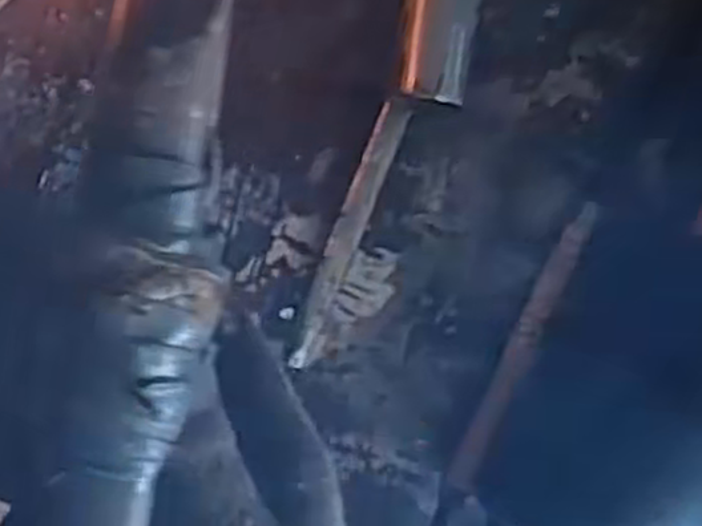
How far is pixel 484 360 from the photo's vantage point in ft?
1.189

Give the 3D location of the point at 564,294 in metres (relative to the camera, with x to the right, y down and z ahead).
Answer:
(0.067, 0.009, 0.361)

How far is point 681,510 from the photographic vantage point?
0.318m

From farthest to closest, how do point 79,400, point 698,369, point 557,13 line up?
point 557,13 → point 698,369 → point 79,400

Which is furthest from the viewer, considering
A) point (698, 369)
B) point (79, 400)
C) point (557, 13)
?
point (557, 13)

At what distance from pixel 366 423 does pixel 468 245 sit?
70mm

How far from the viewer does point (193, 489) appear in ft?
0.813

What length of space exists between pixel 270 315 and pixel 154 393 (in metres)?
0.142

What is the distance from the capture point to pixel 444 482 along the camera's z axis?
354 millimetres

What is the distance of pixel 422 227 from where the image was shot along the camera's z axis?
36.2 cm

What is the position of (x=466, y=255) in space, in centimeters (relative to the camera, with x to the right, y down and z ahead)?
(3.7, -0.3, 36.6)

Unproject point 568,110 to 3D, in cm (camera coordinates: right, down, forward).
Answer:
(7.2, -5.3, 37.4)

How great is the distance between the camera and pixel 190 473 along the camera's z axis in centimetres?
24.9

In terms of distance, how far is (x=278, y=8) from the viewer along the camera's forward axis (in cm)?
34.9

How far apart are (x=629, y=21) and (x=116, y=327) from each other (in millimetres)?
246

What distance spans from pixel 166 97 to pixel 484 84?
18.2 centimetres

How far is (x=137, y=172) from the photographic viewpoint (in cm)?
20.4

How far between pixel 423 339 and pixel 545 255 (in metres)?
0.049

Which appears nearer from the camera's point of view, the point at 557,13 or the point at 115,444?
the point at 115,444

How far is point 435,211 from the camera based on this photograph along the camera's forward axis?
1.192ft

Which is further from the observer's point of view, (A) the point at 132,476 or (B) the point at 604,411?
(B) the point at 604,411

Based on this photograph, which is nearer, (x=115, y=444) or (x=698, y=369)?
(x=115, y=444)

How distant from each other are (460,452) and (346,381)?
0.138 ft
